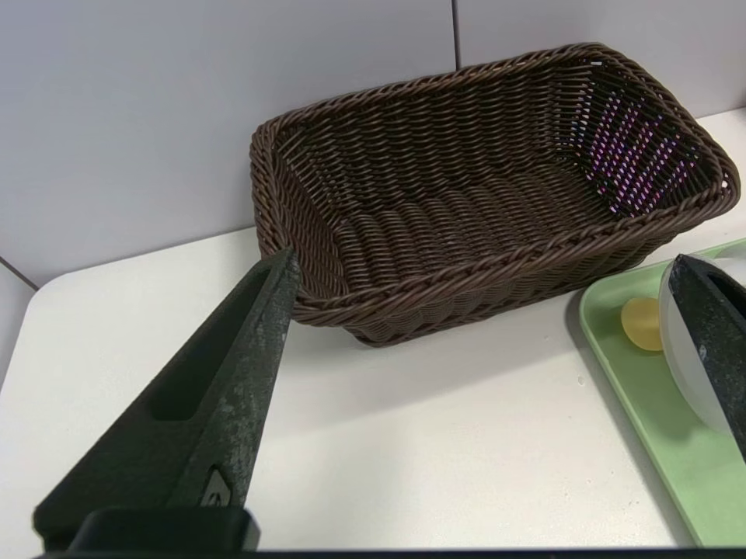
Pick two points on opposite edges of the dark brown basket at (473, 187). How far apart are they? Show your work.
Real span ≈ 29.7 cm
Edges: (260, 249), (702, 128)
Span in pixels = √((702 − 260)² + (249 − 128)²) = 458 px
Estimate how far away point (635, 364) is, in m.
0.342
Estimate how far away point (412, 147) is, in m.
0.416
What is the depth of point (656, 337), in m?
0.337
